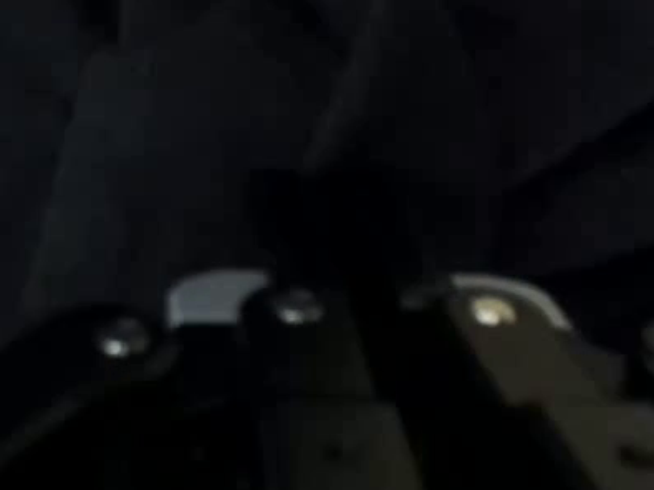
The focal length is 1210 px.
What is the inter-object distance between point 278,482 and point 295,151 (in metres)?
0.09

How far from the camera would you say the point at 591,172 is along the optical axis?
0.20 m

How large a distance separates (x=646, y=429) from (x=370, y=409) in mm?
22

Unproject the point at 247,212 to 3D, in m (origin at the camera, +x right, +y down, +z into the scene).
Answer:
(-0.012, -0.005, 0.179)

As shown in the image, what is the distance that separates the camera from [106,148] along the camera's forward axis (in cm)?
18.4

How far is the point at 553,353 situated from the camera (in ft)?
0.42

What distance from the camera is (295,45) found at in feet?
0.60

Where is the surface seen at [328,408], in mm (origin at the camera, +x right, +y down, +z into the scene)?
(0, 14, 105)

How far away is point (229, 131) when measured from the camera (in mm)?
181

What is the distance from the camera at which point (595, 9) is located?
0.19 meters

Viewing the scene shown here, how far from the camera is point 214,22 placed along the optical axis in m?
0.18

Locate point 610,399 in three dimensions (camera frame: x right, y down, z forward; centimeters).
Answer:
(2.4, 1.3, 11.4)

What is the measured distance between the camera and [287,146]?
18.1 centimetres

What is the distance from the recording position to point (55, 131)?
0.698ft
